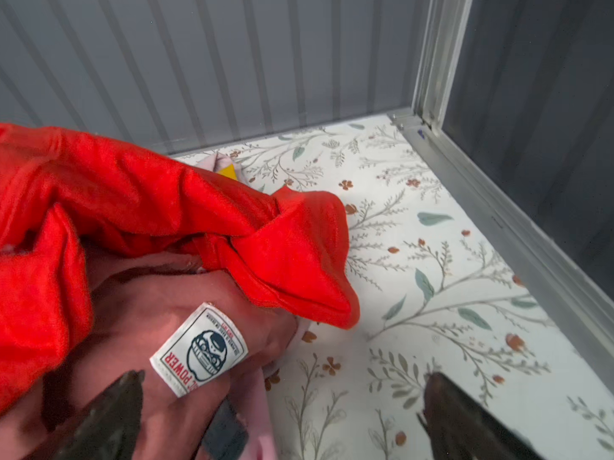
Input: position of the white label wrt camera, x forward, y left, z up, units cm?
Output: (14.7, 4.1, -6.1)
